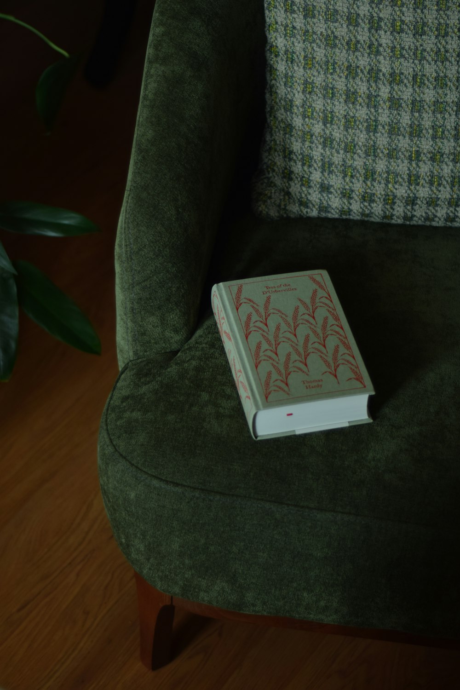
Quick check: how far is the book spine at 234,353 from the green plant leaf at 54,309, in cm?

28.4 centimeters

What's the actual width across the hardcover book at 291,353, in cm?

14.5 centimeters

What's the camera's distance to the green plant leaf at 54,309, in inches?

49.4 inches

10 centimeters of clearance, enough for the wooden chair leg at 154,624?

yes

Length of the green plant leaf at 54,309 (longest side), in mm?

164 millimeters

